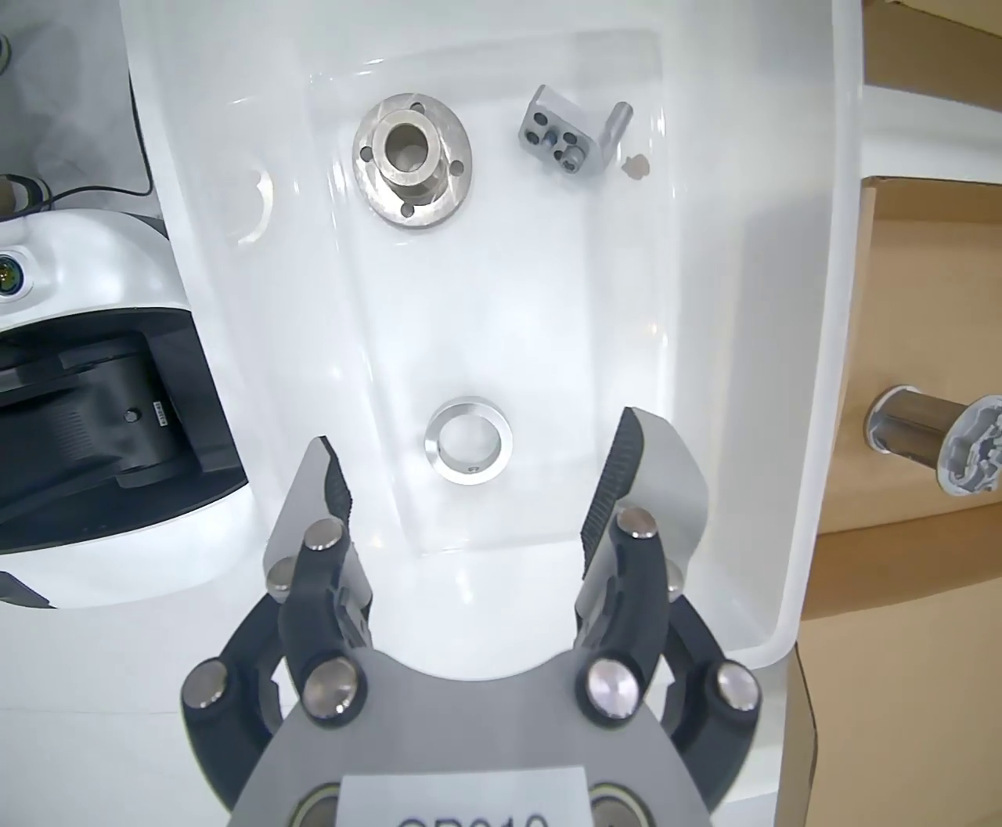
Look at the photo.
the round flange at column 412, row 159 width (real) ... 0.056 meters.
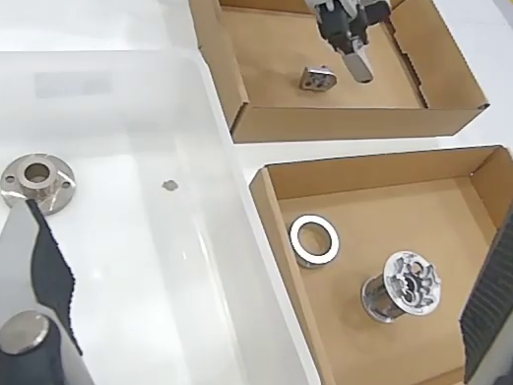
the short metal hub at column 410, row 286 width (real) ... 0.067 meters.
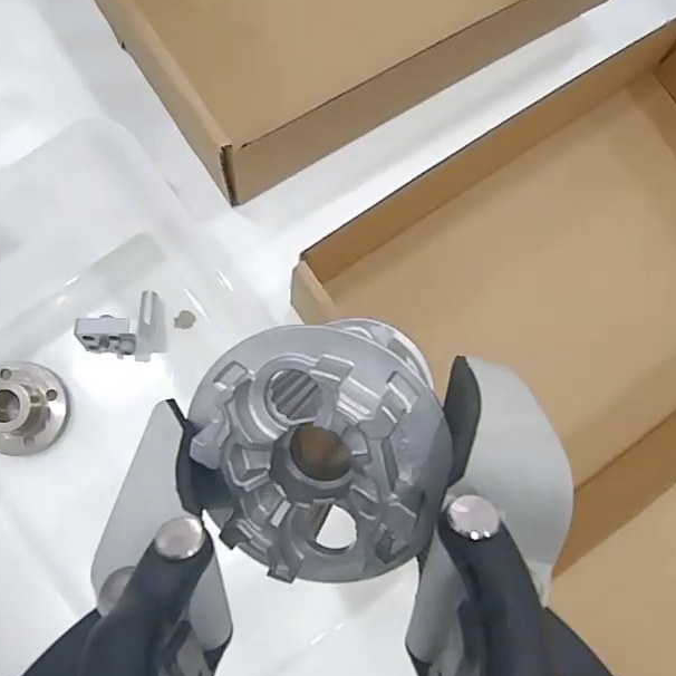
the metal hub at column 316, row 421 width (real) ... 0.047 meters.
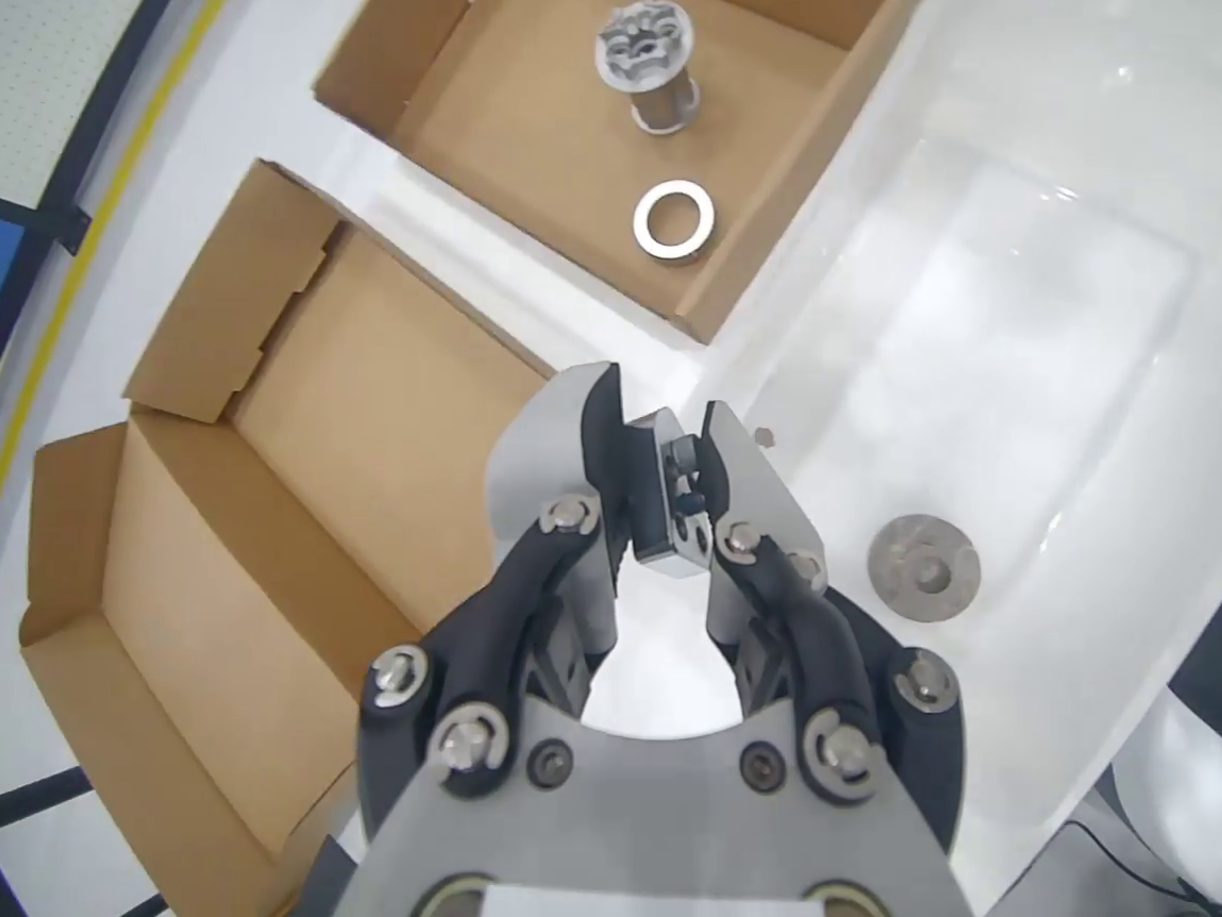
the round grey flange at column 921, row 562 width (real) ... 0.058 meters.
